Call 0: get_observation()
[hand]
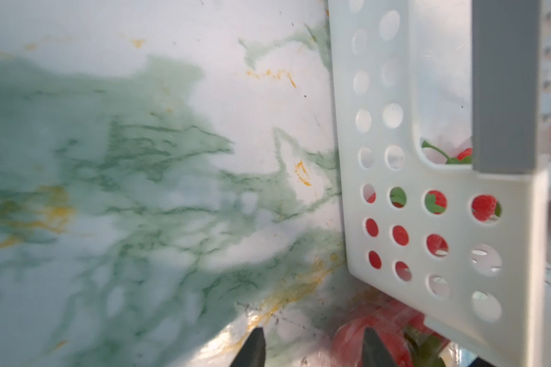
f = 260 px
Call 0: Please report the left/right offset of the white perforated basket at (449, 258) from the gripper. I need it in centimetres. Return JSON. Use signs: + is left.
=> {"left_cm": -5.0}
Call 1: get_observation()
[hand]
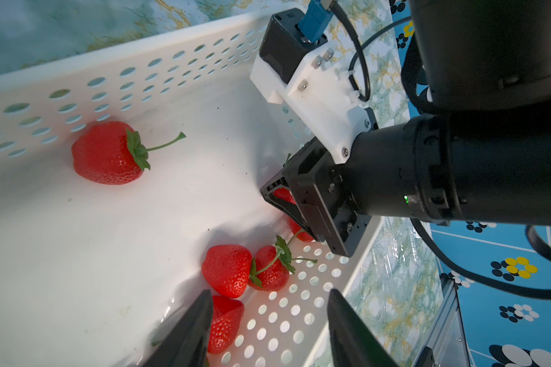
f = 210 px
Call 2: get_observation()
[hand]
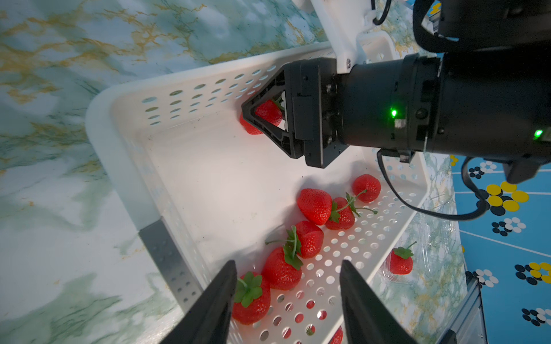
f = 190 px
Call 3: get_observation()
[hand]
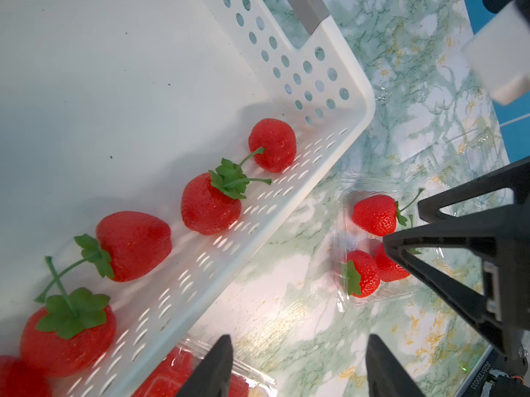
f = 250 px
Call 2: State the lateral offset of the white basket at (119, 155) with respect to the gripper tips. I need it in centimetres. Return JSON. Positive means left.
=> {"left_cm": 8.0}
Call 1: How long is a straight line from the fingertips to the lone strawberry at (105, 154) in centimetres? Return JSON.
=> {"result_cm": 12.8}
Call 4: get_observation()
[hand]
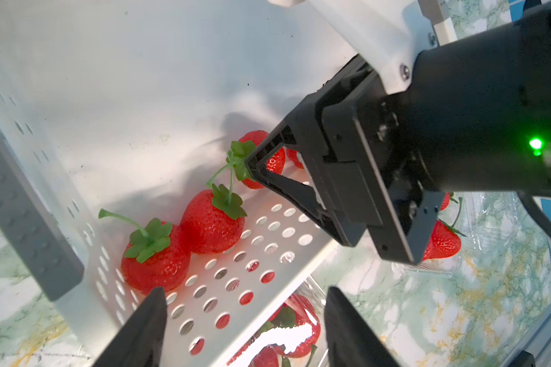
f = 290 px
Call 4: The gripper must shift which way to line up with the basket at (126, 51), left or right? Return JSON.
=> {"result": "left"}
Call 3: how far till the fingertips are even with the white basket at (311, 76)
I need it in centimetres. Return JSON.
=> {"result_cm": 14.2}
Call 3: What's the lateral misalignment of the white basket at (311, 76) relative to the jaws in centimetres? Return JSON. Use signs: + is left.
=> {"left_cm": -1.3}
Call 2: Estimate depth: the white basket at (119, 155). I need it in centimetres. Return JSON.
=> {"result_cm": 9.4}
